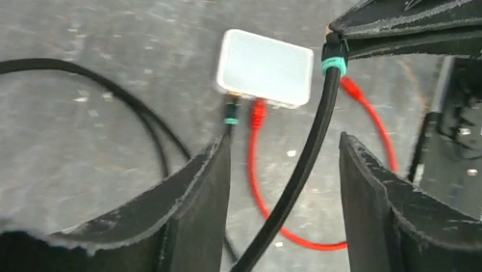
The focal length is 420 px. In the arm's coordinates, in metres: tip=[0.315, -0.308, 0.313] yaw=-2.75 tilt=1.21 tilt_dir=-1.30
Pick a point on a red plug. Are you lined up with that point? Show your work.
Red plug: at (259, 106)
Going straight down, the gripper lands at: (192, 195)
Error right in the picture ≈ 0.065 m
Error up in the picture ≈ 0.094 m
Picture right, in the arm's axes = (cos(yaw), sin(yaw)) = (cos(-2.75), sin(-2.75)) = (-0.924, -0.382)
Picture up, in the arm's axes = (-sin(yaw), cos(yaw)) = (0.382, -0.924)
Move = error right × picture right + error up × picture up = 0.065 × (-0.924, -0.382) + 0.094 × (0.382, -0.924) = (-0.024, -0.112) m
New position = tip + move = (0.315, -0.308) + (-0.024, -0.112) = (0.291, -0.420) m
Length of the move = √((-0.024)² + (-0.112)²) = 0.115 m
Lined up (within 0.02 m)? 0.115 ≥ 0.02, so no
